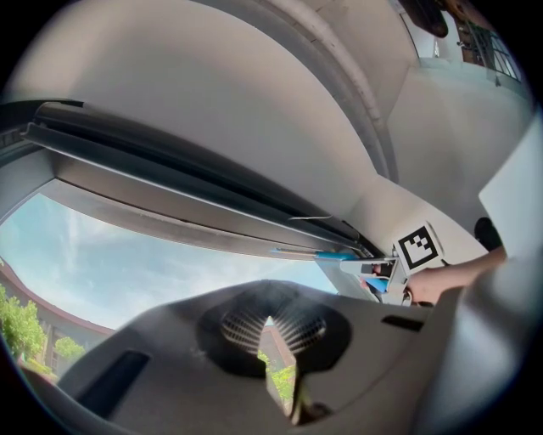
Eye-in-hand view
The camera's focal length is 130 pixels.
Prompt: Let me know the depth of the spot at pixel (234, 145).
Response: 22.6 cm

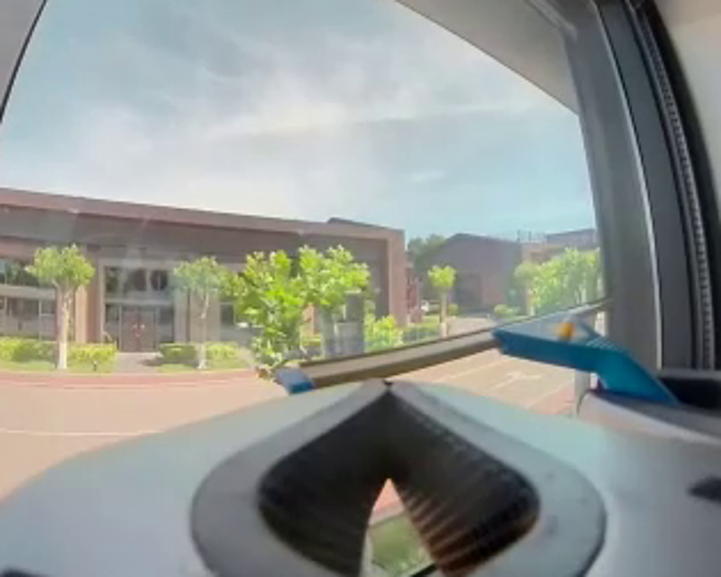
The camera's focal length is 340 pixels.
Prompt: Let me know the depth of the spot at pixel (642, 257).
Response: 51.3 cm

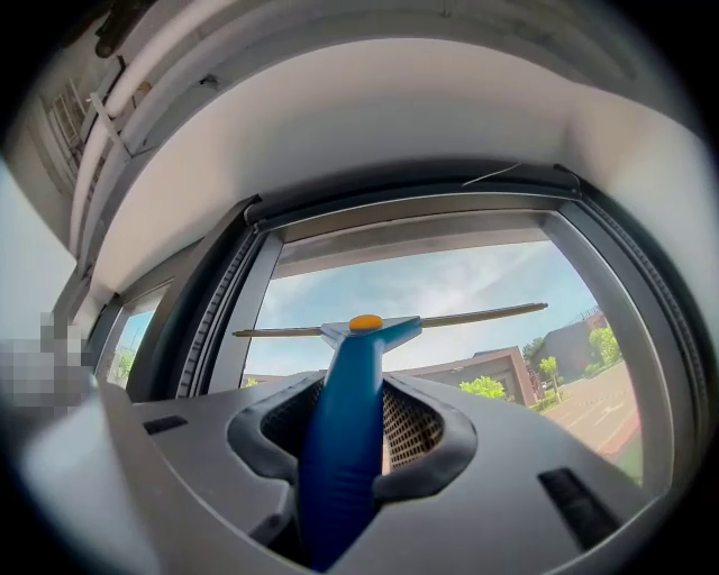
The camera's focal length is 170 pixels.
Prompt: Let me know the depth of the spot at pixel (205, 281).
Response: 20.9 cm

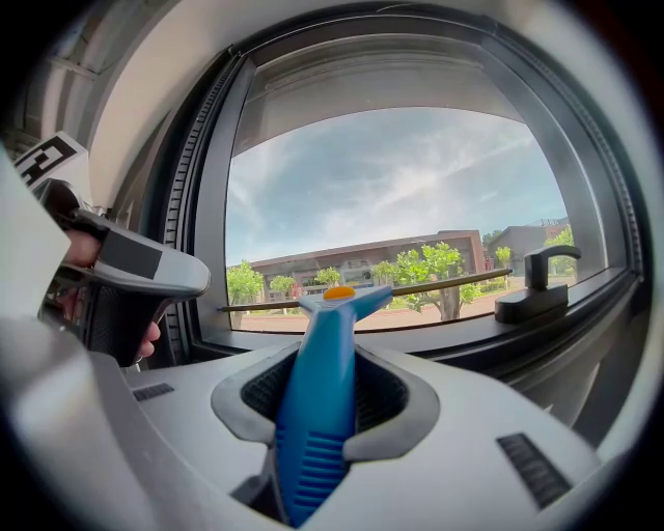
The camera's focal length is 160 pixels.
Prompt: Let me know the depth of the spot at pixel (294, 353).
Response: 8.4 cm

